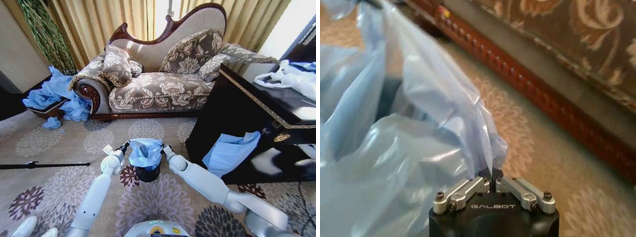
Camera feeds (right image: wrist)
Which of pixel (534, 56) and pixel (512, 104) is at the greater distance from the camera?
It would be pixel (512, 104).
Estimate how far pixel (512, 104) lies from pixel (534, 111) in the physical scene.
4.5 inches or so.
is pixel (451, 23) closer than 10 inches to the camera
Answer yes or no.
No
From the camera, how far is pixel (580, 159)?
Somewhere near 27.3 inches.
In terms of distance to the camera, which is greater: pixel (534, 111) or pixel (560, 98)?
Pixel (534, 111) is further away.
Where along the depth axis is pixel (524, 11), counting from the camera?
Its depth is about 20.3 inches.
